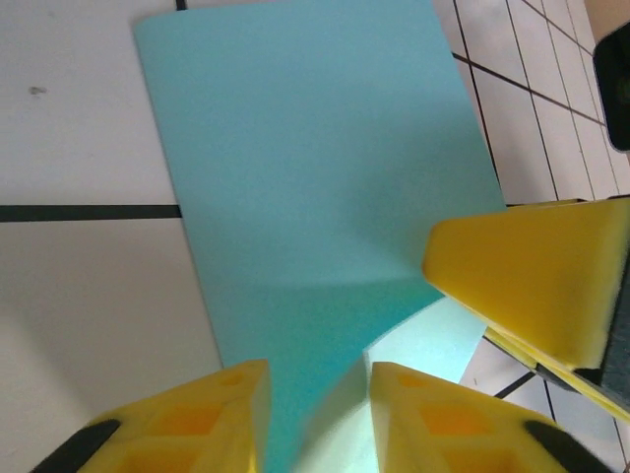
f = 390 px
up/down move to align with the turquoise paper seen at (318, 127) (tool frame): up: 0.05 m
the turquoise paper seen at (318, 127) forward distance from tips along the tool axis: 0.07 m
